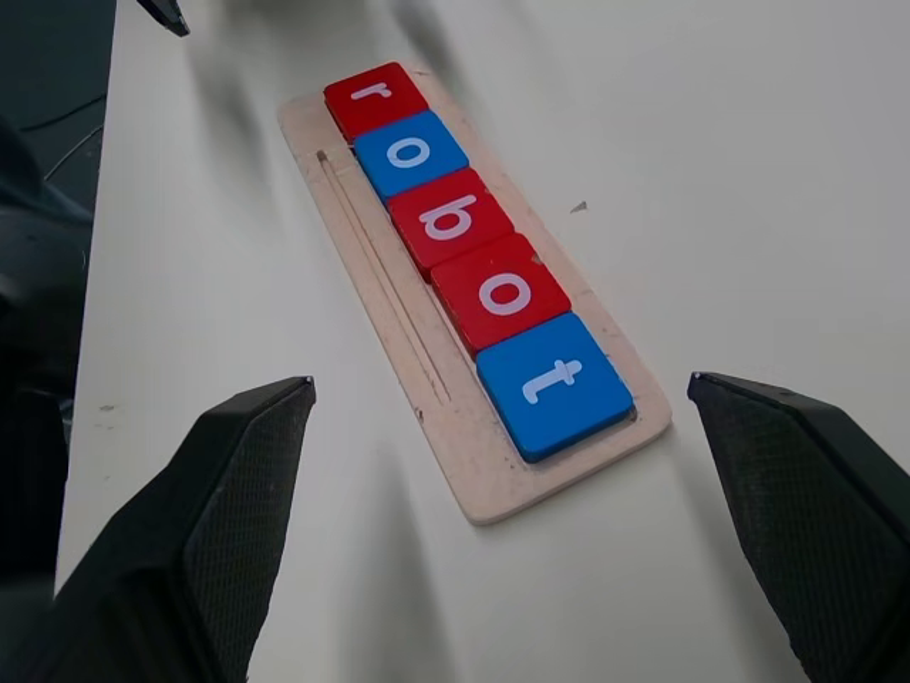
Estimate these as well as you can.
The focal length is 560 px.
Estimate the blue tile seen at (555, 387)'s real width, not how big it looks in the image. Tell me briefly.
The blue tile seen at (555, 387) is roughly 0.031 m across.

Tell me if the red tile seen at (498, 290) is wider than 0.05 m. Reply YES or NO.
NO

